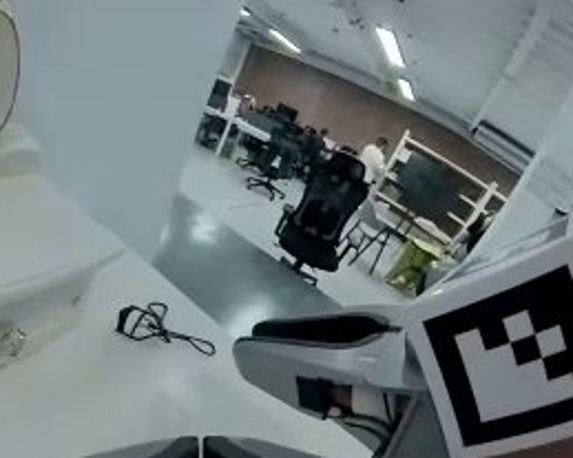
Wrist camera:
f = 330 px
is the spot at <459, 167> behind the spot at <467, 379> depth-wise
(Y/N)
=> Y
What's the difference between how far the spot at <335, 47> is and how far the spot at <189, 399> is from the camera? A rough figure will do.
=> Just about 172 in.
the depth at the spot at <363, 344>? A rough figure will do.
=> Approximately 7 in.
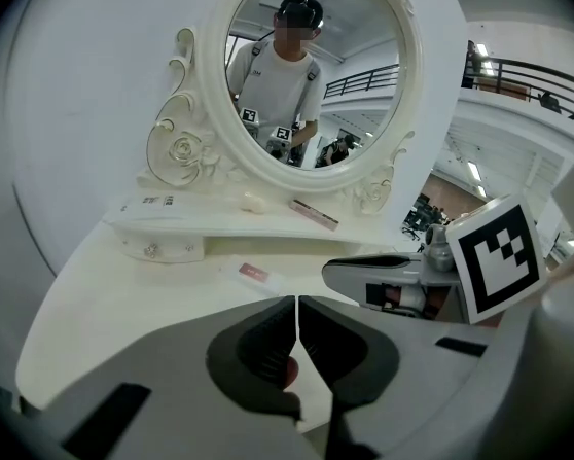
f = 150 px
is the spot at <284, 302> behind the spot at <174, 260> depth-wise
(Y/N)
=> N
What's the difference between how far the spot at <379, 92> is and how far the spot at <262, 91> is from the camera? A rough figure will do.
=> Just about 79 in.
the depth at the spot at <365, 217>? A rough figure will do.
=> Approximately 19 in.
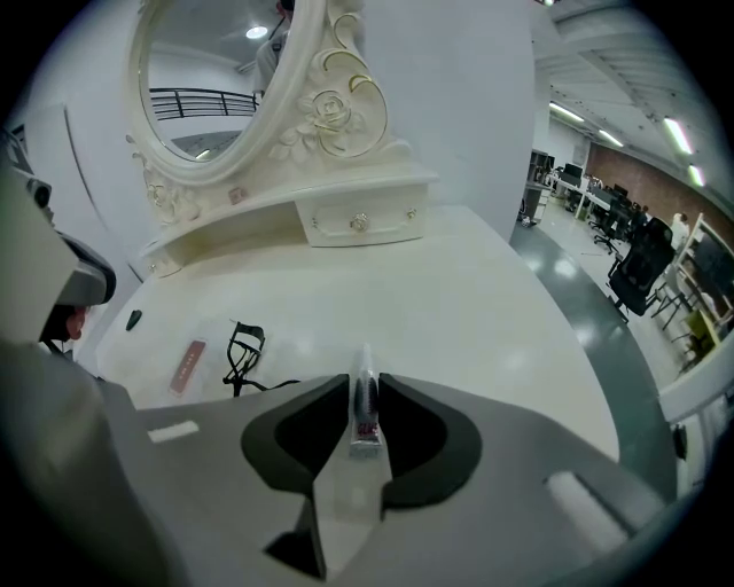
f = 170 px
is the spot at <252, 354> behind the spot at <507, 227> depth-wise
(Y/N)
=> N
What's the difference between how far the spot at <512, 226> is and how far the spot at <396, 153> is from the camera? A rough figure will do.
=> Just about 4 in.
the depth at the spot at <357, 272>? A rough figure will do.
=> Approximately 8 in.
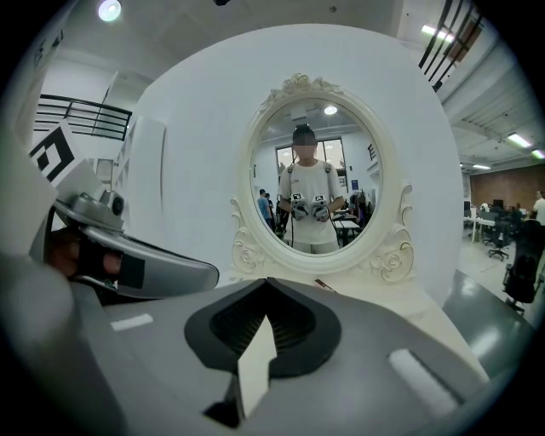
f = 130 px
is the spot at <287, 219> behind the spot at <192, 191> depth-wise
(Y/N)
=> N
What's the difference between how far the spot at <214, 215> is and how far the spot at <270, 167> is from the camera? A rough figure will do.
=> Just about 5 in.
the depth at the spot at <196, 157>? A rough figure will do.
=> Approximately 24 in.
